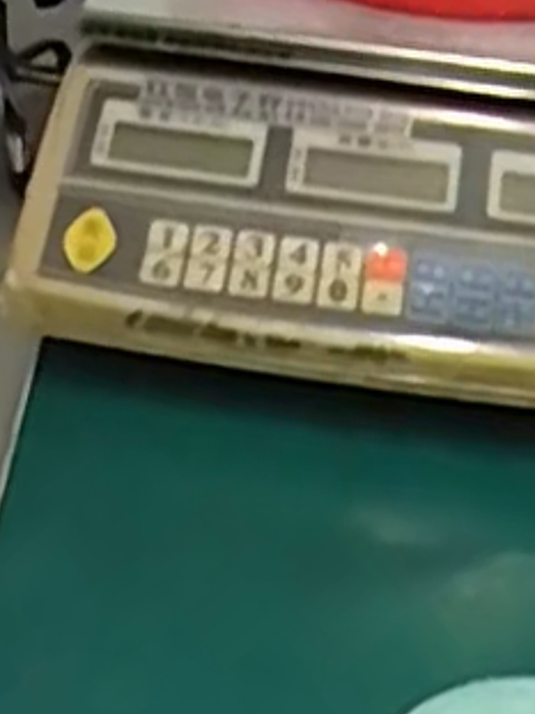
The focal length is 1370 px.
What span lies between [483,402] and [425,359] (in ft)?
0.09

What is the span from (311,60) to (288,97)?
0.02m

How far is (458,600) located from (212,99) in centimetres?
20.8

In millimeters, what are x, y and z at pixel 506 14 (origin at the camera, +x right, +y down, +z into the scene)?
(96, -138, 564)

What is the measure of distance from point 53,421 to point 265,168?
4.84 inches

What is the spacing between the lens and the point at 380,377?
48.5cm

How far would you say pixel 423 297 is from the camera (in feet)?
1.60

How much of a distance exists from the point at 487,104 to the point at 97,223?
0.16 m

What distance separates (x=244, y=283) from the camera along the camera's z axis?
1.611ft

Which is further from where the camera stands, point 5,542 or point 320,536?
point 320,536

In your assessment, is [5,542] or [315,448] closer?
[5,542]

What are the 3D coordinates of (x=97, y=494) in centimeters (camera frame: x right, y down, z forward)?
(-5.7, 4.6, 45.8)

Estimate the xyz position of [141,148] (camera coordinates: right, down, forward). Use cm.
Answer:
(-4.8, -8.0, 52.7)

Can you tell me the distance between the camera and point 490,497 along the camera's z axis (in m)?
0.50

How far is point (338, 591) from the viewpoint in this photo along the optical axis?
467 mm

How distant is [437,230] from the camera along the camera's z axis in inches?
19.85

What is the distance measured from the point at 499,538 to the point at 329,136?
0.534 feet

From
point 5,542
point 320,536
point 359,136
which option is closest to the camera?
point 5,542

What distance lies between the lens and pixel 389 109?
0.53 meters

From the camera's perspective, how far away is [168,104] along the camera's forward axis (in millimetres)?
529

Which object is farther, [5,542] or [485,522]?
[485,522]

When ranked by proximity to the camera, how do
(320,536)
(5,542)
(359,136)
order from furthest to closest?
(359,136) > (320,536) > (5,542)

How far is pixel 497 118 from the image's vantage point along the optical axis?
0.53 meters
